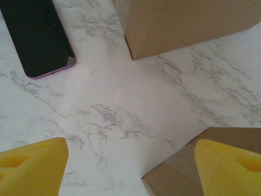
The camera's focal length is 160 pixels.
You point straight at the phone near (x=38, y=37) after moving 5in left and 1in up.
